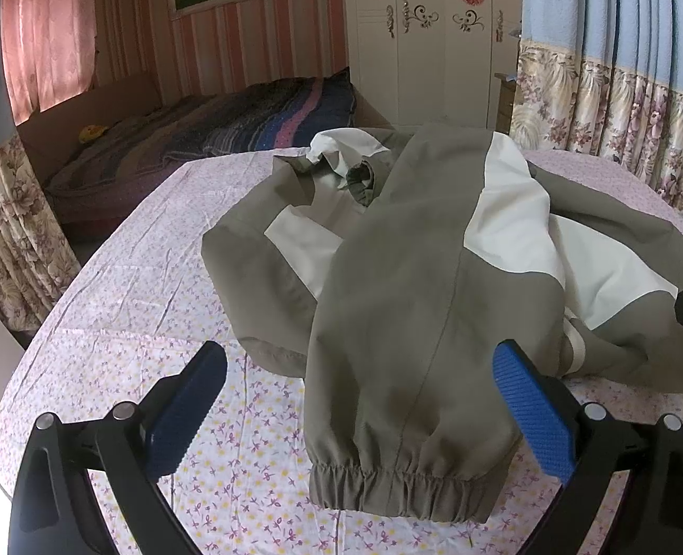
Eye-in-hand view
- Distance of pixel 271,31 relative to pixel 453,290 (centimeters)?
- 335.9 cm
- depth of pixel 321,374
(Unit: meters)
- 0.172 m
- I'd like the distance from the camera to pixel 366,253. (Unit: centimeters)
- 21.8 cm
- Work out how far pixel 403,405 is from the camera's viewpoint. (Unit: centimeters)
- 16.3 cm
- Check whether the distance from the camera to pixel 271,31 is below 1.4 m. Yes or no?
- no
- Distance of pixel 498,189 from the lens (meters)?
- 0.270 m
